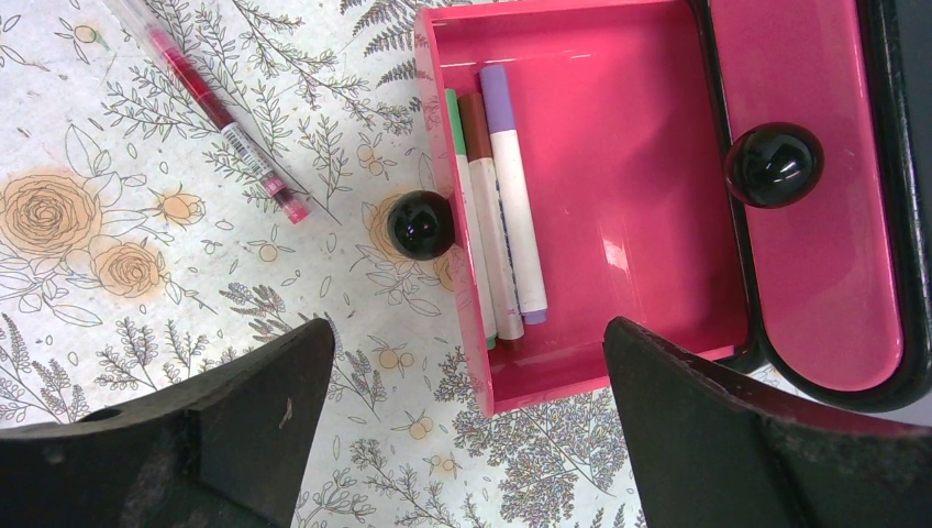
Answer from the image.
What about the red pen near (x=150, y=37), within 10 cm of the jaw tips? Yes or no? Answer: no
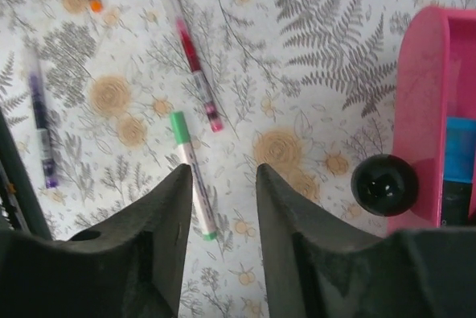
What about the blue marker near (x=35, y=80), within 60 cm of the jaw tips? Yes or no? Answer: yes
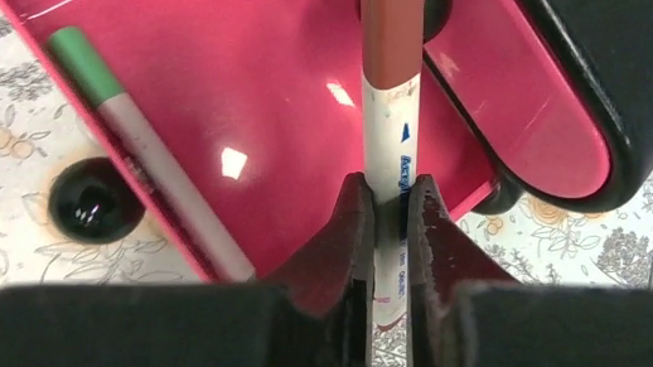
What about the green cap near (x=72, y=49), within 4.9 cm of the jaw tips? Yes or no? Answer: no
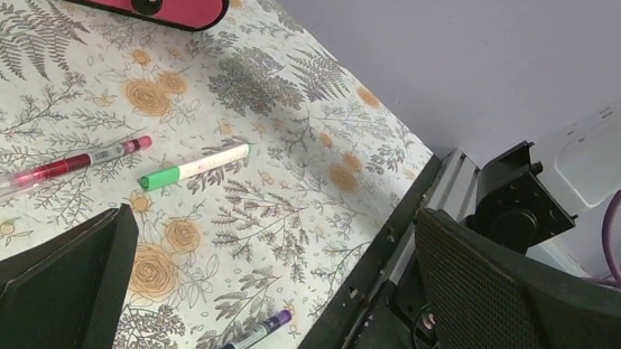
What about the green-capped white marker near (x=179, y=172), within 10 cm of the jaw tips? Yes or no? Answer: no
